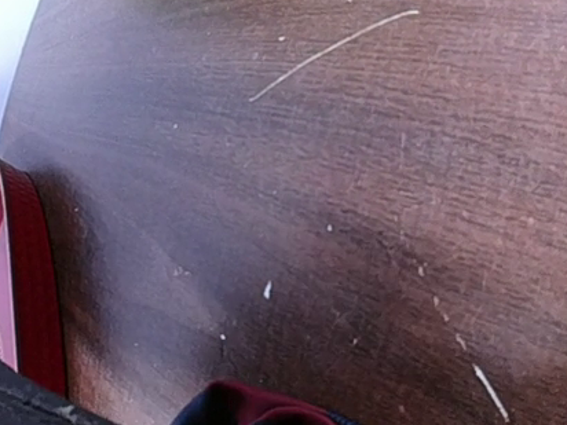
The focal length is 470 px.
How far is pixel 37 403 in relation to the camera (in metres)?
0.083

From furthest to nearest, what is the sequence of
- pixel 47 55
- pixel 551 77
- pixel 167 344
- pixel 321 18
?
pixel 47 55, pixel 167 344, pixel 321 18, pixel 551 77

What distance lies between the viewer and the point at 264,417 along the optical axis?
0.090 metres

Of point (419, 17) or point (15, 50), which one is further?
point (15, 50)

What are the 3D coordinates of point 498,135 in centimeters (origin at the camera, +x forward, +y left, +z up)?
(8.3, -4.1, 1.5)

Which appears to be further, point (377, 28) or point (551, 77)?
point (377, 28)

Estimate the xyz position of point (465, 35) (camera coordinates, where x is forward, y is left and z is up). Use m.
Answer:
(0.089, -0.039, 0.038)

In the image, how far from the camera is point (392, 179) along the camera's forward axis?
98 mm

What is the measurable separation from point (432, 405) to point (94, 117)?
0.630 feet

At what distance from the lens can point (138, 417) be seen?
0.151 meters

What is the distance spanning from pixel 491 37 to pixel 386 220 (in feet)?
0.148

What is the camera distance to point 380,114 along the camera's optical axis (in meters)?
0.102

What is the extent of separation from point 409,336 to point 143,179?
0.375ft

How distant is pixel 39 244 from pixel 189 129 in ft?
0.391

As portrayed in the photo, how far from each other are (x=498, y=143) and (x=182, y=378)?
111mm

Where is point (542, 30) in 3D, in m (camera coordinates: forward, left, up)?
(0.078, -0.051, 0.036)

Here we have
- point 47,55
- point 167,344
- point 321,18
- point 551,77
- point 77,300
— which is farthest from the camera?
point 47,55

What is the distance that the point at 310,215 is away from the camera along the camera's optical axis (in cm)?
11.1

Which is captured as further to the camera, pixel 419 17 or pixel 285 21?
pixel 285 21

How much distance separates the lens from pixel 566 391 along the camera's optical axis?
0.067m

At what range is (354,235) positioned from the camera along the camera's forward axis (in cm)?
10.2

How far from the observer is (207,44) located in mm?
152

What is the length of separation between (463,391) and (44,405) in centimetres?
8.4
